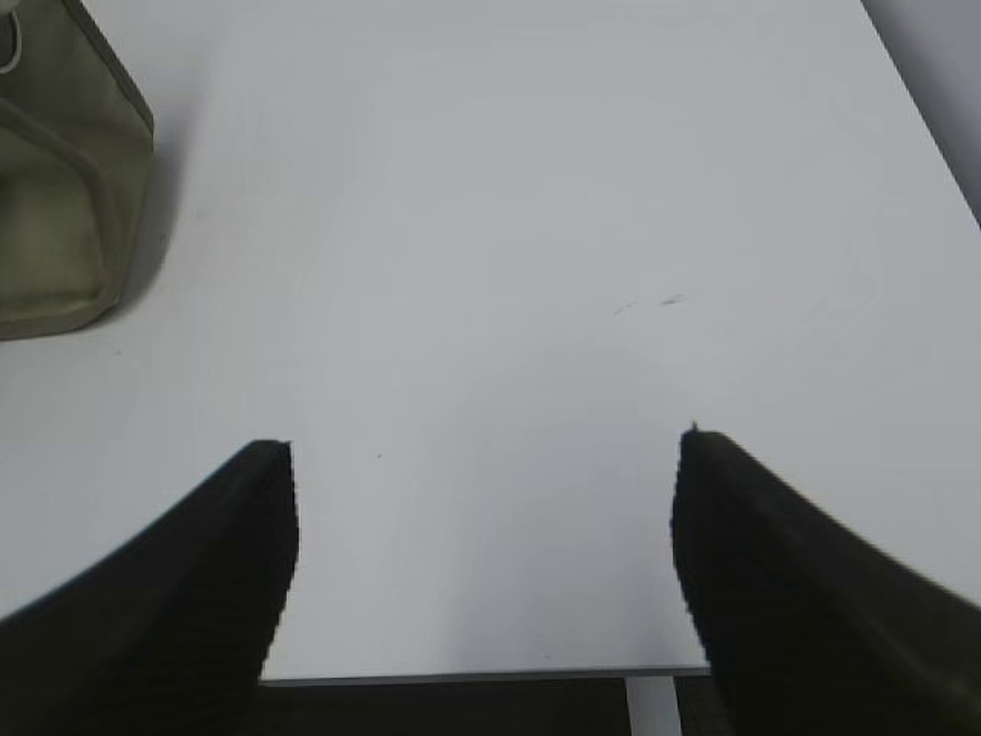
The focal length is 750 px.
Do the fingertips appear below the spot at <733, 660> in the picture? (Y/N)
N
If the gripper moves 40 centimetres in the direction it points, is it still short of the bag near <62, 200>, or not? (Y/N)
N
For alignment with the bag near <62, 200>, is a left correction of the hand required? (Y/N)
Y
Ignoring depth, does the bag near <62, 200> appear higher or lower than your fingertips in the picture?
higher
